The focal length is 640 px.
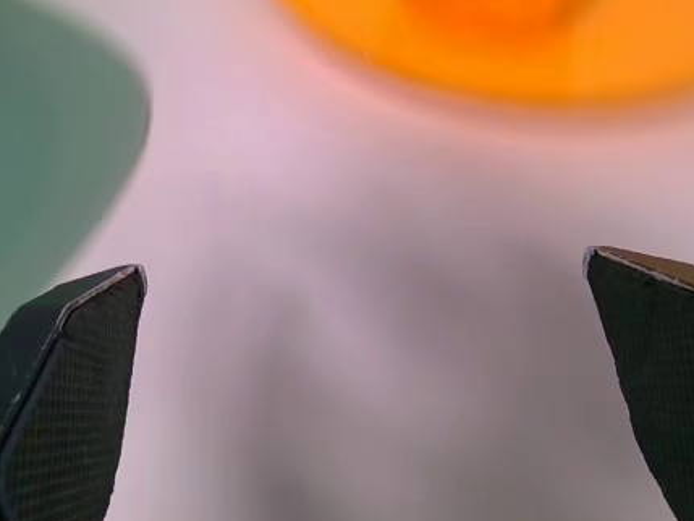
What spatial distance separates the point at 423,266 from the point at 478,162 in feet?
0.128

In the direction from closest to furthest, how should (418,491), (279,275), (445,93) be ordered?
1. (418,491)
2. (279,275)
3. (445,93)

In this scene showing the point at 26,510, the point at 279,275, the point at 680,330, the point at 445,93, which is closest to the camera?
the point at 26,510

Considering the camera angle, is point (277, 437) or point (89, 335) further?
point (277, 437)

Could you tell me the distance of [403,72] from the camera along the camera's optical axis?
0.195m

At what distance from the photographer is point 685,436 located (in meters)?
0.080

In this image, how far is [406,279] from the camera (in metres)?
0.158

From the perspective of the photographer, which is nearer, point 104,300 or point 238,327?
point 104,300

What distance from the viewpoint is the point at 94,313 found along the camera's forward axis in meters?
0.078

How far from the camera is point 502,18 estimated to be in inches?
7.80

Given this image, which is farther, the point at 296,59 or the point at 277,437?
the point at 296,59

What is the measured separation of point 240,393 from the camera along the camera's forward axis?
0.458 ft

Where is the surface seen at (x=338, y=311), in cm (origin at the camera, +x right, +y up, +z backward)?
(-0.2, -1.2, -15.3)

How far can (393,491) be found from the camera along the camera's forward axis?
0.130 meters

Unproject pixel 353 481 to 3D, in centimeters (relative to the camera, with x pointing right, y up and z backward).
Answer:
(0.1, -4.5, -13.2)

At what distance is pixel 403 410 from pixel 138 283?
2.67 inches

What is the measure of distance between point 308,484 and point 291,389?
0.068 ft

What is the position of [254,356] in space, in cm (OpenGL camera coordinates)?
(-2.1, -2.2, -14.5)

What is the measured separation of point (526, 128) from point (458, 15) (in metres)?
0.044

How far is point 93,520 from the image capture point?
7.2cm

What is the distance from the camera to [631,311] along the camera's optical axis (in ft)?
0.303

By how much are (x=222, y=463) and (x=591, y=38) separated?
0.165m

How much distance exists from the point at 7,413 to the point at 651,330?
3.08 inches
